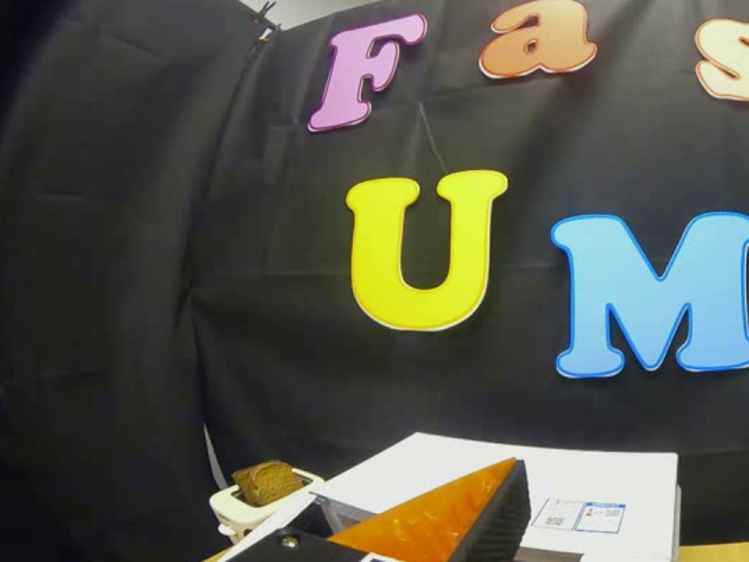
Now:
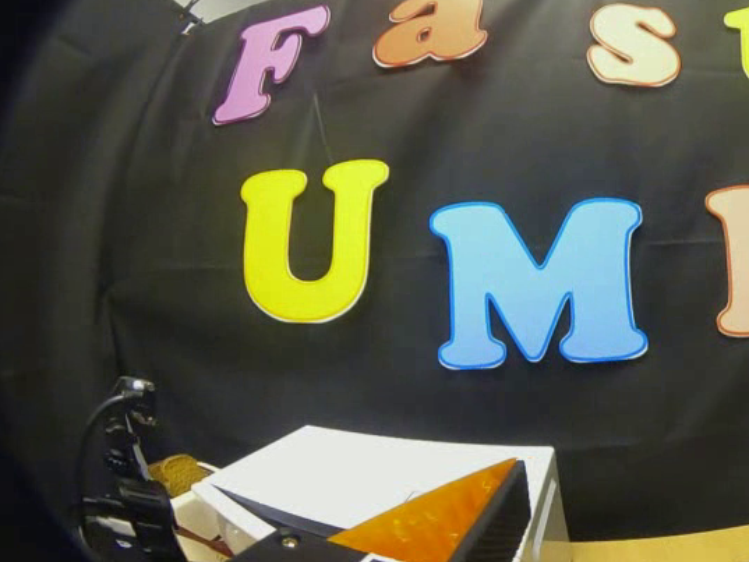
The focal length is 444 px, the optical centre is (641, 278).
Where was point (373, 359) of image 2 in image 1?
[488, 367]
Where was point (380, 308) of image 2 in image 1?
[495, 317]
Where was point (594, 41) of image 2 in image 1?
[702, 56]
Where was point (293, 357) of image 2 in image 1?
[401, 364]
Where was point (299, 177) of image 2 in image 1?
[410, 186]
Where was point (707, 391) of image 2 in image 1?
out of view
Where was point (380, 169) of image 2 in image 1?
[498, 180]
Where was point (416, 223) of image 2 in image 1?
[534, 234]
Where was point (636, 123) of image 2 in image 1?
[746, 138]
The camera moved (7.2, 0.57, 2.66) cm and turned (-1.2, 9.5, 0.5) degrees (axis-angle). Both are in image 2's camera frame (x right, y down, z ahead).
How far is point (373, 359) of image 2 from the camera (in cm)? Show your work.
Same point in image 1: (488, 367)
Lens distortion: too large to triangulate
Depth ≈ 62.4 cm
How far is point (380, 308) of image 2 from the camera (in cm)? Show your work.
Same point in image 1: (495, 317)
Lens distortion: too large to triangulate
Depth ≈ 62.8 cm
